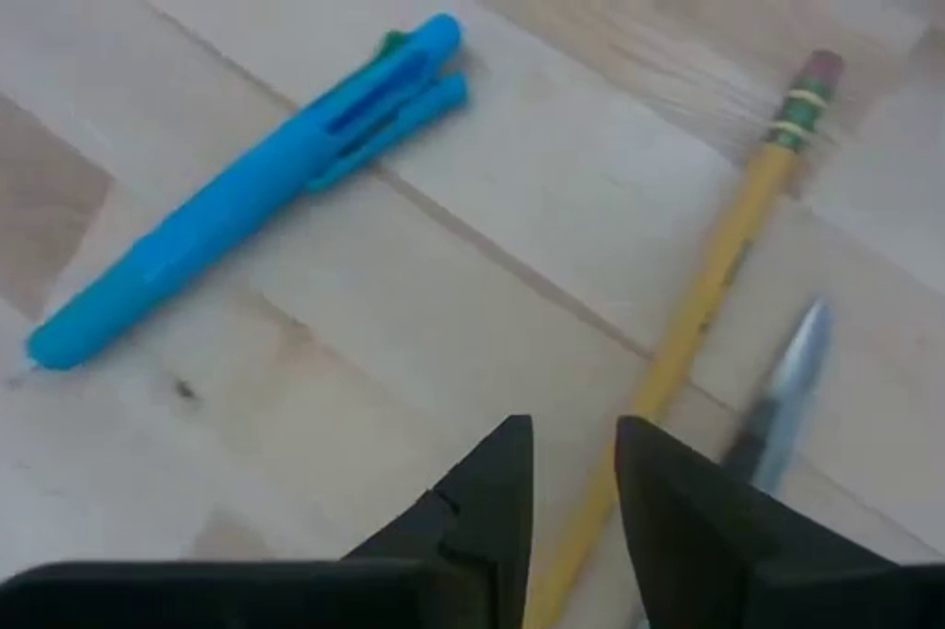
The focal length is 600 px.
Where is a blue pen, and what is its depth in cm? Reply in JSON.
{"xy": [395, 94], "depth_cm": 13.6}
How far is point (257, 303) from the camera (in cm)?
15.2
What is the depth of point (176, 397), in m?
0.157
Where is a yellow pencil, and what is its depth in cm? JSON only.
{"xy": [772, 163], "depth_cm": 12.8}
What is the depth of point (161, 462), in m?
0.158
